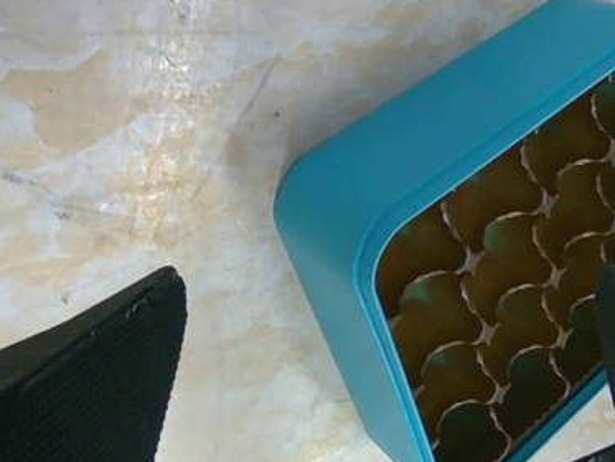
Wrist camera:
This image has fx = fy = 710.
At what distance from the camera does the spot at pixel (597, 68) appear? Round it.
10 inches

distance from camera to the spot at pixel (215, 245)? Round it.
11 inches

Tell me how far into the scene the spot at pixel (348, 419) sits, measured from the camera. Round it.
14 inches

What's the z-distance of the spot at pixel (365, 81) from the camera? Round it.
11 inches

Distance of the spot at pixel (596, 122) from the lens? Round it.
11 inches

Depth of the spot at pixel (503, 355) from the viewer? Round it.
13 inches

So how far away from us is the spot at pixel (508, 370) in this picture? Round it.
13 inches

